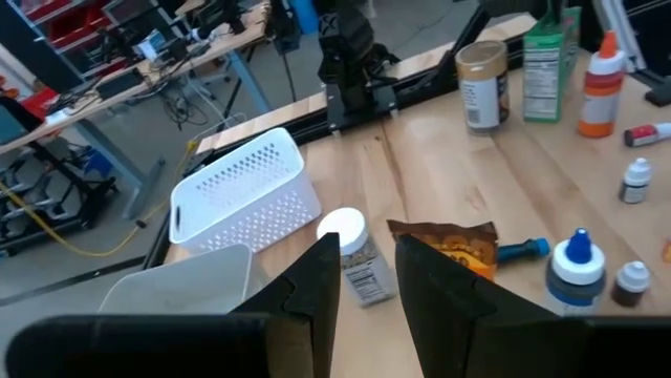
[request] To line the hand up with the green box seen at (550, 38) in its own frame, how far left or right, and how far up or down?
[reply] Right: 0.228 meters / up: 0.089 meters.
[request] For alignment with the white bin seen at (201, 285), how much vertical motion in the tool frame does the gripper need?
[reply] Down: 0.196 meters.
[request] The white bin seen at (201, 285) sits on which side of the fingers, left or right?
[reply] Left.
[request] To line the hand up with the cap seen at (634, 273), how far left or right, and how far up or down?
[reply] Right: 0.209 meters / down: 0.086 meters.
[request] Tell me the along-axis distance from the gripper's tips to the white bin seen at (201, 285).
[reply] Approx. 0.258 meters.
